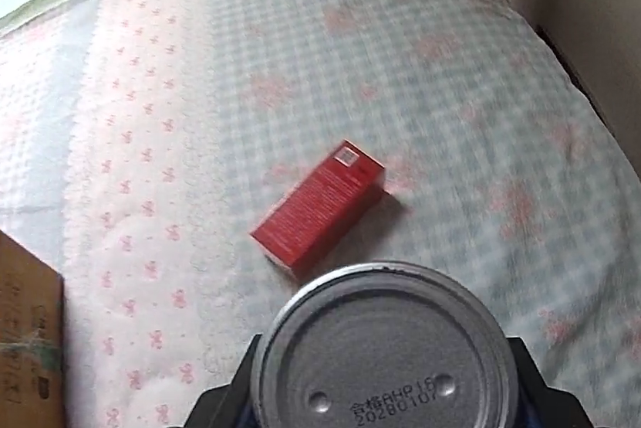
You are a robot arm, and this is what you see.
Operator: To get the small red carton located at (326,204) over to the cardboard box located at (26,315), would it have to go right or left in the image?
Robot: Left.
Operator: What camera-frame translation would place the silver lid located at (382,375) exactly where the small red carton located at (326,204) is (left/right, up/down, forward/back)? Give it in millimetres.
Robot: Left: 42mm; up: 45mm; forward: 254mm.
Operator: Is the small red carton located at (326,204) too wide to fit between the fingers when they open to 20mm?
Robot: Yep.
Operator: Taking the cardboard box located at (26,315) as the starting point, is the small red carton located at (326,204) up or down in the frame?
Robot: Up.
